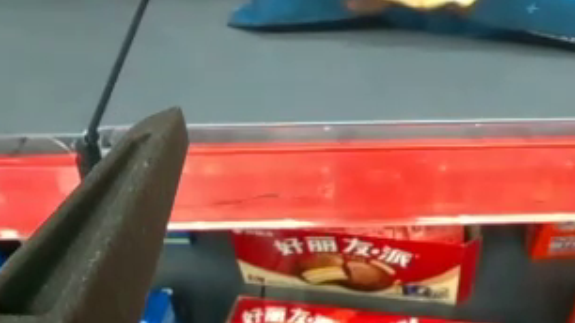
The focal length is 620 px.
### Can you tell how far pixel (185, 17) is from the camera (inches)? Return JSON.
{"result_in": 13.3}

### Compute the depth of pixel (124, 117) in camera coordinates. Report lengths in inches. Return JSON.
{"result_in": 11.5}

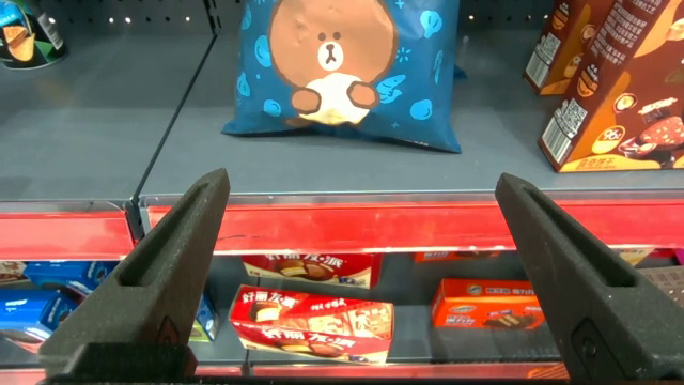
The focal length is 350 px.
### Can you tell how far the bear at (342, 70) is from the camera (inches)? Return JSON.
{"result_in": 9.8}

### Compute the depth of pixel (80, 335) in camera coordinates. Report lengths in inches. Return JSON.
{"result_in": 2.5}

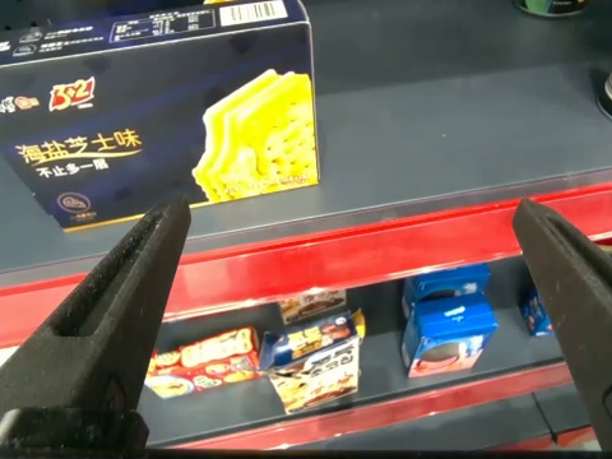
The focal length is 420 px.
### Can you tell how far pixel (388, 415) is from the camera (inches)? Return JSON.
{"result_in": 23.6}

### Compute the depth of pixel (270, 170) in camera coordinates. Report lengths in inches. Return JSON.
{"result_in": 10.0}

